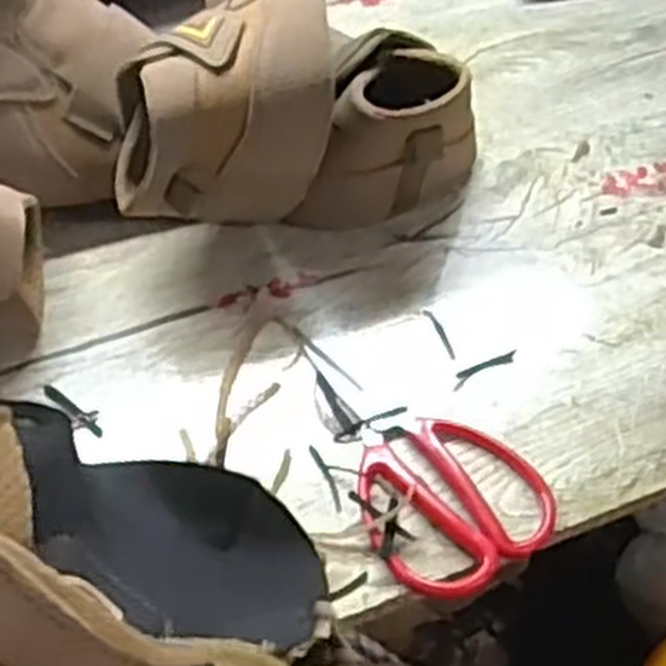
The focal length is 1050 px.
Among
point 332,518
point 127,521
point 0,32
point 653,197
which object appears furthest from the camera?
point 653,197

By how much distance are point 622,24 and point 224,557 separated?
622 mm

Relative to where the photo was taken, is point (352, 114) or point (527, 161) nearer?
point (352, 114)

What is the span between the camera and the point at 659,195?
2.437 feet

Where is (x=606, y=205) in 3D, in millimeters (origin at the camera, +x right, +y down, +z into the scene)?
(193, -90, 736)

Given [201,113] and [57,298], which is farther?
[57,298]

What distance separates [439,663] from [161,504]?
2.293ft

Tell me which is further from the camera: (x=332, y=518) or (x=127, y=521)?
(x=332, y=518)

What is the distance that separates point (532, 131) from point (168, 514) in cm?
45.8

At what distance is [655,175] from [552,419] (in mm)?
243

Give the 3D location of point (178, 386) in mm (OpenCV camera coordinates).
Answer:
(-89, 31, 613)

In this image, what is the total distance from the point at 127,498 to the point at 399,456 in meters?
0.179

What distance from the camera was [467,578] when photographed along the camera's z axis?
536 millimetres

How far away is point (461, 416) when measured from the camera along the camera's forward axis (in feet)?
2.001

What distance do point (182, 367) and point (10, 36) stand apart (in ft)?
0.727

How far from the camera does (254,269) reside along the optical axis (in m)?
0.676

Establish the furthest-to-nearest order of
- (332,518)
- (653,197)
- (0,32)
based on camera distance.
1. (653,197)
2. (0,32)
3. (332,518)

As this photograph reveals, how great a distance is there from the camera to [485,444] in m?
0.587

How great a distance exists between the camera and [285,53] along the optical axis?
1.927 feet

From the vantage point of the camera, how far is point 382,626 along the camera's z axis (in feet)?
3.514

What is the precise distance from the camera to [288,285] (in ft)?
2.200

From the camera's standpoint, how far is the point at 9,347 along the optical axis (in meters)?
0.614

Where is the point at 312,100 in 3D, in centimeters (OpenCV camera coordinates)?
(-1.2, -13.2, 59.8)
